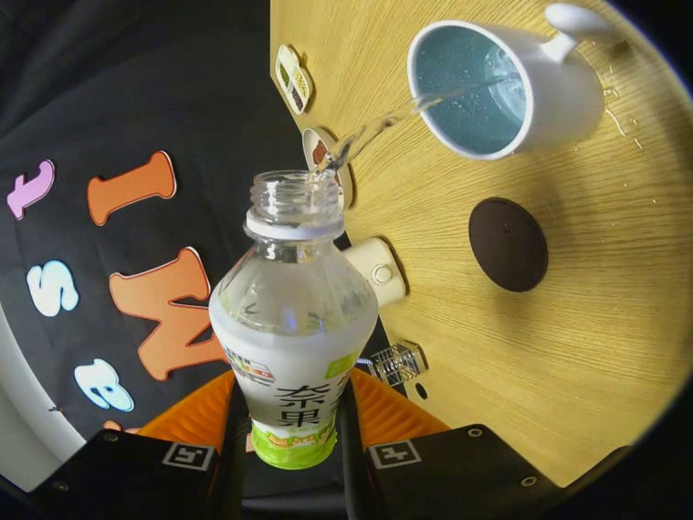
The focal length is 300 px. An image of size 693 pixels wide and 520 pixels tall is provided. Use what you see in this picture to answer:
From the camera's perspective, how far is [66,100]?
568 millimetres

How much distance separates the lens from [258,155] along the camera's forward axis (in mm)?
723

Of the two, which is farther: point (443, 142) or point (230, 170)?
point (230, 170)

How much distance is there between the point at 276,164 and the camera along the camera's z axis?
731mm

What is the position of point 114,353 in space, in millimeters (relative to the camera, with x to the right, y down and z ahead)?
(-667, 336, 651)

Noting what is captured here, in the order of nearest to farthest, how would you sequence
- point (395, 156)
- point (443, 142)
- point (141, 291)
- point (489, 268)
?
point (443, 142) → point (489, 268) → point (395, 156) → point (141, 291)

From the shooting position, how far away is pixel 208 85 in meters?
0.687

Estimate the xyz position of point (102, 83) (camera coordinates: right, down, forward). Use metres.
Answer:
(-0.823, -0.723, 0.601)

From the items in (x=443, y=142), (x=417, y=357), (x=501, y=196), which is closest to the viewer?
(x=443, y=142)

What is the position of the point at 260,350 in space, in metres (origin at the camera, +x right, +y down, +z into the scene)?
(-0.024, 0.030, 0.080)

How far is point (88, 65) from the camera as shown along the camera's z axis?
0.566 metres

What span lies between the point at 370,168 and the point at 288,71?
0.293 m

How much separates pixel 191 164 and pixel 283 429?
0.794 metres

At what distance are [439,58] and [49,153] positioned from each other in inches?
47.65

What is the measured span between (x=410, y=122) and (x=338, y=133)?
20.7 cm

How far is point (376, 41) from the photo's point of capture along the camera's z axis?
0.839ft

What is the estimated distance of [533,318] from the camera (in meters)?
0.264

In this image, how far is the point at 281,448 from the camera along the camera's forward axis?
0.127 metres

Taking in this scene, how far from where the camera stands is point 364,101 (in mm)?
354

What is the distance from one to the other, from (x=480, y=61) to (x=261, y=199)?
16.0cm

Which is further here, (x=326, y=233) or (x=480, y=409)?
(x=480, y=409)

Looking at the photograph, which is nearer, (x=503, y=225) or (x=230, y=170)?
(x=503, y=225)
